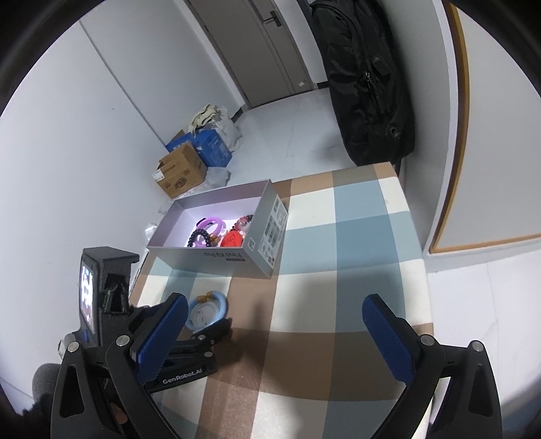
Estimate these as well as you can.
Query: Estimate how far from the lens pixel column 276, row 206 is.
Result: Close to 24.6 cm.
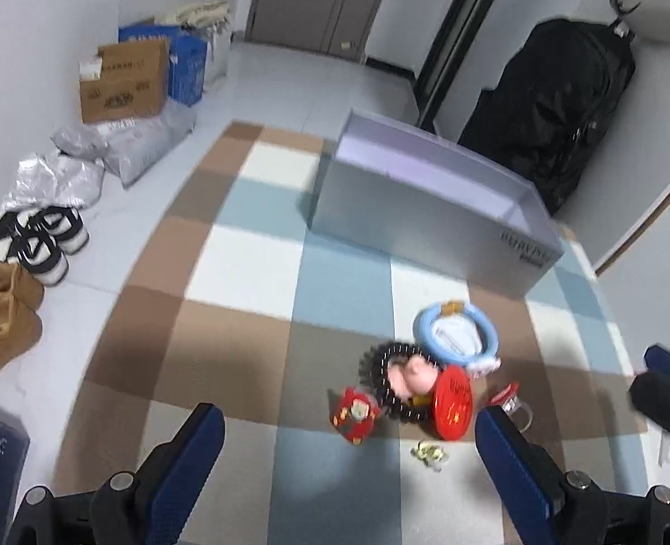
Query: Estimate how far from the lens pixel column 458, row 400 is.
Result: Close to 16.5 cm.
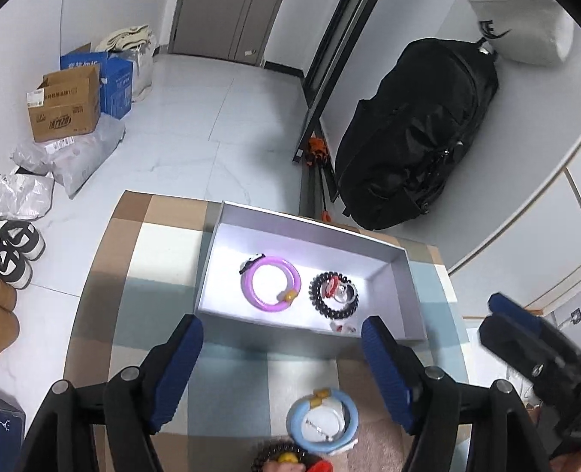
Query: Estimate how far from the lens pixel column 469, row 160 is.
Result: Close to 42.5 cm.
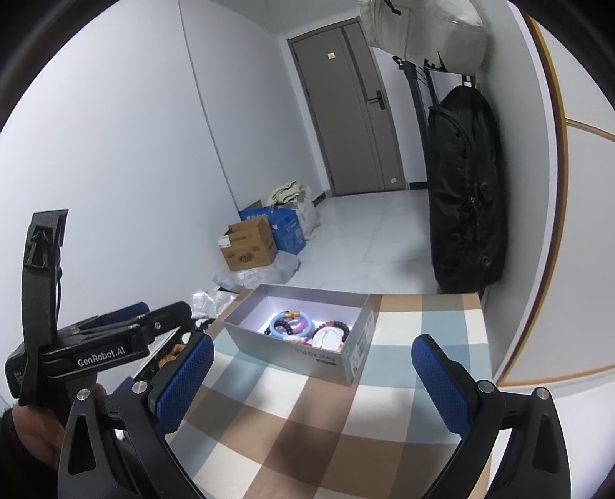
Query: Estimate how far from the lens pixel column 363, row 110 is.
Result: Close to 198.8 cm.
